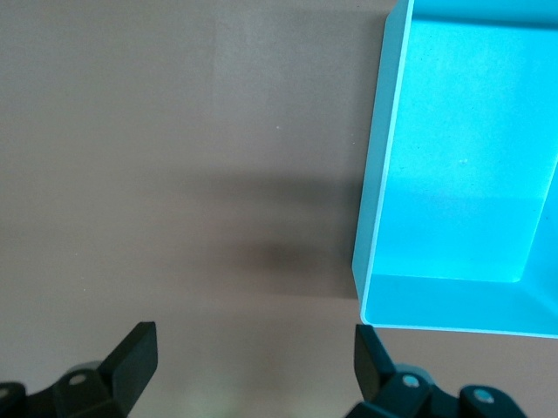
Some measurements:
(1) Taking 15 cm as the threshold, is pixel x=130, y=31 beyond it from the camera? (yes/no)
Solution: Yes.
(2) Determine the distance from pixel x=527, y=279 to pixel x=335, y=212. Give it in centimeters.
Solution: It's about 25.7 cm.
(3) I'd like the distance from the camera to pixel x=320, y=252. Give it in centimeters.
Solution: Approximately 42.4 cm.
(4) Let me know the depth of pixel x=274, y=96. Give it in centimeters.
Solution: About 37.2 cm from the camera.
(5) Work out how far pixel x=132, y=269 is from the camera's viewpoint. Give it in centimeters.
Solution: That's 43.4 cm.
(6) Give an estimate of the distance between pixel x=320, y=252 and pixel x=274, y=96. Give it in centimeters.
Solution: It's about 19.5 cm.
